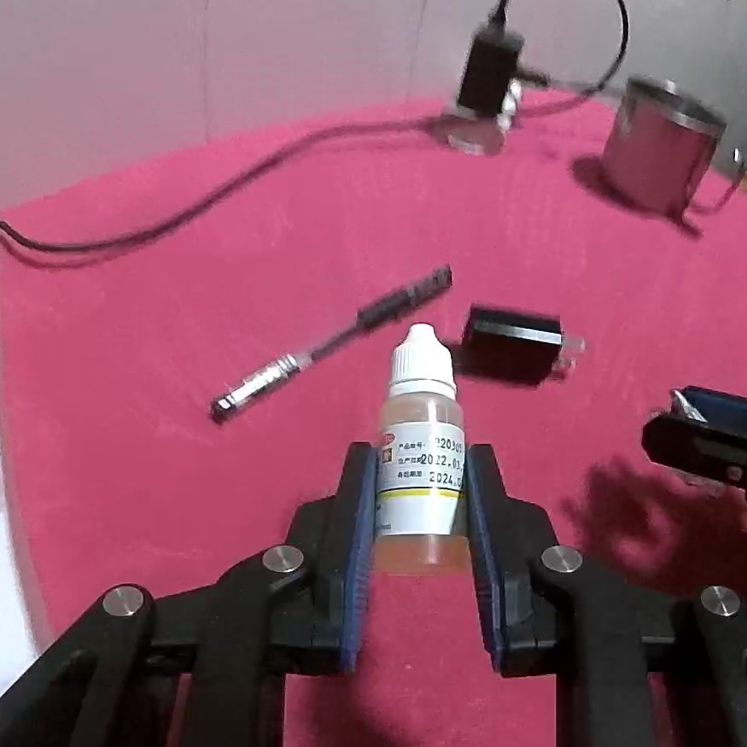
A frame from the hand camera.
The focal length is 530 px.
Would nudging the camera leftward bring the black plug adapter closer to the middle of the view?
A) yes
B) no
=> B)
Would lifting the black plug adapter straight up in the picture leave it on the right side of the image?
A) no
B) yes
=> B)
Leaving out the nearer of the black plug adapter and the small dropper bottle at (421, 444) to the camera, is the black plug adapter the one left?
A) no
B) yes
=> B)
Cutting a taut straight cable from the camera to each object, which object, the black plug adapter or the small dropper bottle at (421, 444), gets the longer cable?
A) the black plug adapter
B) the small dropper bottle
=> A)
